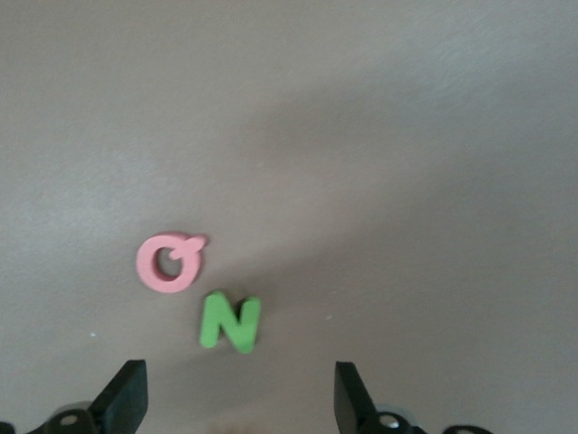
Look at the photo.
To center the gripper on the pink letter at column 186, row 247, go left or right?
Left, that's it.
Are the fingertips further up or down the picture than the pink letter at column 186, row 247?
The fingertips are further down in the picture.
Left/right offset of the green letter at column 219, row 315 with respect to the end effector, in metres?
Close to 0.014 m left.
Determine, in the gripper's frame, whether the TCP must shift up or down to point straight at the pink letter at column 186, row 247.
You'd move up.
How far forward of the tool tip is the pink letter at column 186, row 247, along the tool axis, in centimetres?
4.4 cm along the approach axis.
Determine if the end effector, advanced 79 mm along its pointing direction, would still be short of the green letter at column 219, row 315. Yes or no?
no
